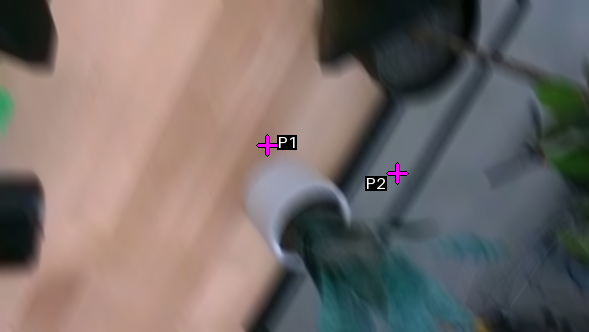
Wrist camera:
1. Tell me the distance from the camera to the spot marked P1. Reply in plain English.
The camera is separated from the spot marked P1 by 509 millimeters.
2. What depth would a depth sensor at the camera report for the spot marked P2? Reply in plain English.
Along the camera's viewing axis, the spot marked P2 is 2237 millimeters out.
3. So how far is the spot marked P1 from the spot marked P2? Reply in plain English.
distance from the spot marked P1 to the spot marked P2 is roughly 1799 millimeters
